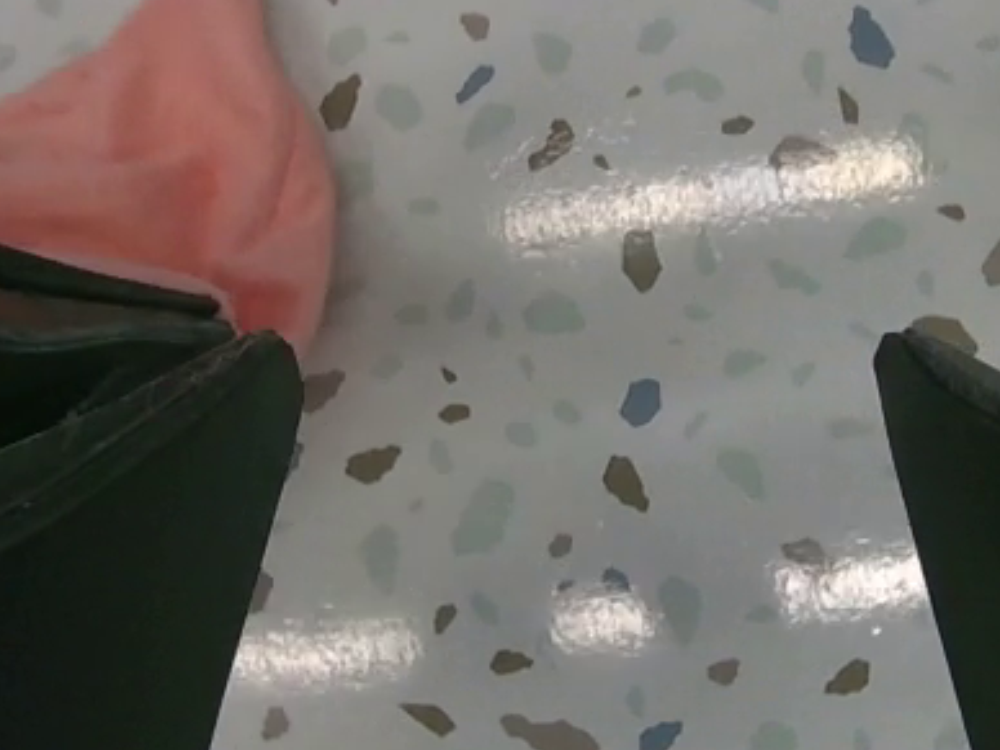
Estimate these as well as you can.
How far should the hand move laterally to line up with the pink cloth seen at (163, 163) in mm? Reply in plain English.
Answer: 139 mm to the left, approximately.
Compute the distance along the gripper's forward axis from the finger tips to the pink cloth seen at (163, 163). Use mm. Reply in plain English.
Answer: Close to 147 mm.
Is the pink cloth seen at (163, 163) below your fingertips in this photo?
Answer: No.
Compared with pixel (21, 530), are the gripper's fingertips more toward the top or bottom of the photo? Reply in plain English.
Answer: The gripper's fingertips are nearer the top of the photo than pixel (21, 530).
